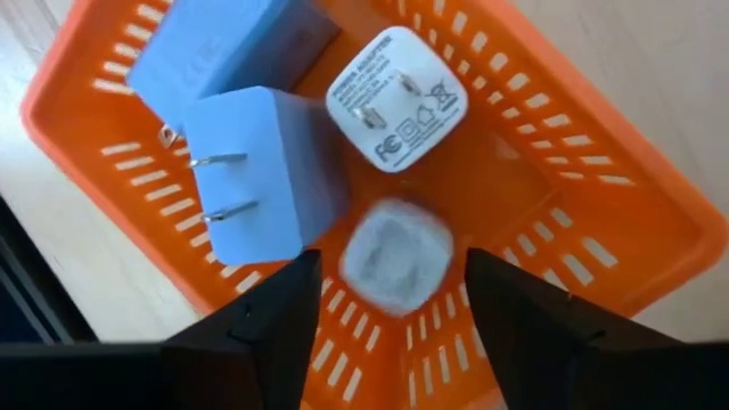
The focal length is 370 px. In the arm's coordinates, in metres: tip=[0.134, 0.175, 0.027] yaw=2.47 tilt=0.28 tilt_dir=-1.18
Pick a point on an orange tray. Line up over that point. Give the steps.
Orange tray: pixel (545, 181)
Going straight down, the gripper lands at: (407, 243)
Gap right in the image ≈ 0.046 m
Gap up in the image ≈ 0.020 m
Image right, in the arm's axes = (cos(yaw), sin(yaw)) = (cos(2.47), sin(2.47)) = (-0.783, 0.622)
Image up, in the arm's axes = (-sin(yaw), cos(yaw)) = (-0.622, -0.783)
Move = gap right × image right + gap up × image up = 0.046 × (-0.783, 0.622) + 0.020 × (-0.622, -0.783) = (-0.048, 0.013) m
Target = tip + move = (0.134, 0.175) + (-0.048, 0.013) = (0.086, 0.188) m
Distance to move = √((-0.048)² + 0.013²) = 0.050 m
Lined up before moving (within 0.02 m)? 0.050 ≥ 0.02, so no
